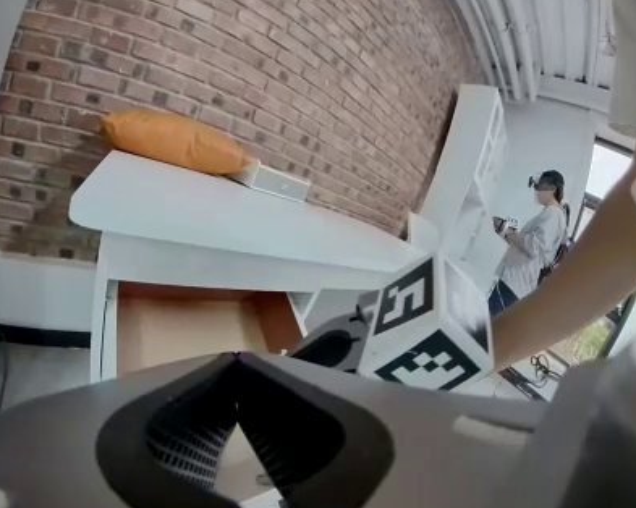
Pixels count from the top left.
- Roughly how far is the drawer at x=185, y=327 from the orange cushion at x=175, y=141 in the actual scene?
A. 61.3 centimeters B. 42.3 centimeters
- B. 42.3 centimeters
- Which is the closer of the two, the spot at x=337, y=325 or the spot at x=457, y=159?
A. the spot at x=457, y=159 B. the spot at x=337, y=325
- B. the spot at x=337, y=325
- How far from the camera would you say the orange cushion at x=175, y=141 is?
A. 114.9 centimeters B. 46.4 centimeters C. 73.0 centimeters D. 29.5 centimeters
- B. 46.4 centimeters
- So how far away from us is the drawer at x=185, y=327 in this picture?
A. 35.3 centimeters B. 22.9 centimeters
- A. 35.3 centimeters
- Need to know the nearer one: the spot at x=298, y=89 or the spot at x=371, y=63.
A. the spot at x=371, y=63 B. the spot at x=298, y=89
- B. the spot at x=298, y=89
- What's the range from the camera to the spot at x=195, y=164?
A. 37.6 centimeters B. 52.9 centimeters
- B. 52.9 centimeters
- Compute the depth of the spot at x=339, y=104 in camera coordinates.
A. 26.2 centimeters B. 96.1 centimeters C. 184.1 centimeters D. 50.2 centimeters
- B. 96.1 centimeters
